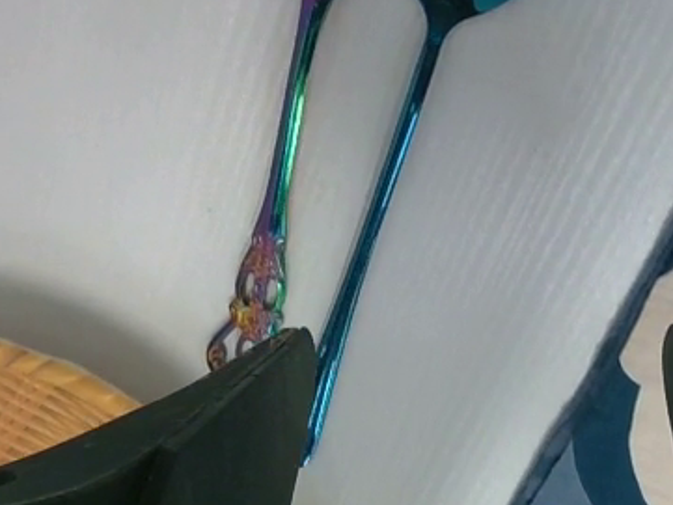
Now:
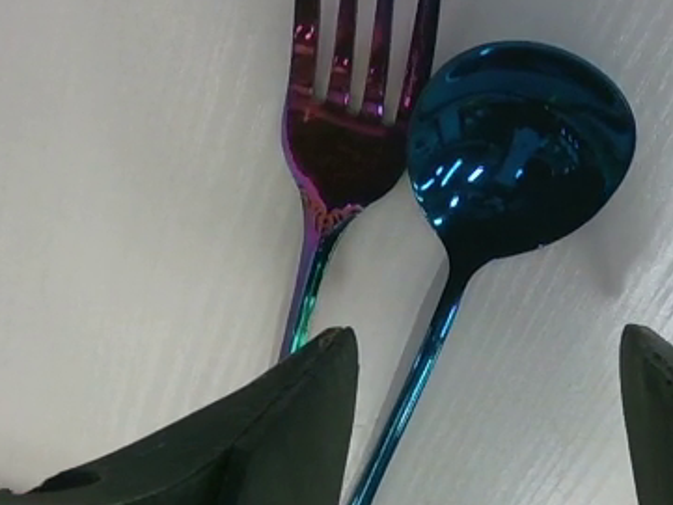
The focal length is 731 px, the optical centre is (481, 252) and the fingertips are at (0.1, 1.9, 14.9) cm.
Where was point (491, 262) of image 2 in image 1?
[461, 23]
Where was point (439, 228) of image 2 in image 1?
out of view
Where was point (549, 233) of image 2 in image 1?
out of view
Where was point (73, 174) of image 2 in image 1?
out of view
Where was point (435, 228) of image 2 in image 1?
out of view
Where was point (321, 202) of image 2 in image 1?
out of view
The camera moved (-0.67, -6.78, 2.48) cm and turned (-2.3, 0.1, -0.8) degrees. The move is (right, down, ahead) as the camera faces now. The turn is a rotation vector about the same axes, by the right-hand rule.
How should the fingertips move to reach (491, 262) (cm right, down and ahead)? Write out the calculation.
Same point in image 1: (461, 23)
Lens distortion: small
Corrected for the turn = (461, 23) rotated by (2.3, -0.1, 0.8) degrees = (463, -10)
Disparity in y = -10 − 262 = -272 px
Pixels from centre = -10 − 252 = -262 px
Depth = (focal length × move down − pixels from centre × move ahead) ÷ disparity = (731 × (-6.78) − (-262) × 2.48) ÷ (-272) = (-4956.18 − (-649.76)) ÷ (-272) = -4306.42 ÷ (-272) = 15.8 cm
Right of the camera = (x − centre x) × depth ÷ focal length = (491 − 481) × 15.8 ÷ 731 = 0.2 cm
Down from the camera = (y − centre y) × depth ÷ focal length = (262 − 252) × 15.8 ÷ 731 = 0.2 cm
From the fingertips = (right, down, depth) − fingertips = (0.2, 0.2, 15.8) − (0.1, 1.9, 14.9) = (0.1, -1.7, 0.9) cm
Between the fingers? no
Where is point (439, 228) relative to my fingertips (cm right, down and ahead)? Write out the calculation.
Same point in image 1: out of view, so can't triangulate
Estimated depth ≈ 14.1 cm
Right of the camera = (x − centre x) × depth ÷ focal length = (439 − 481) × 14.1 ÷ 731 = -0.8 cm
Down from the camera = (y − centre y) × depth ÷ focal length = (228 − 252) × 14.1 ÷ 731 = -0.5 cm
From the fingertips = (right, down, depth) − fingertips = (-0.8, -0.5, 14.1) − (0.1, 1.9, 14.9) = (-0.9, -2.4, -0.8) cm
Between the fingers? no
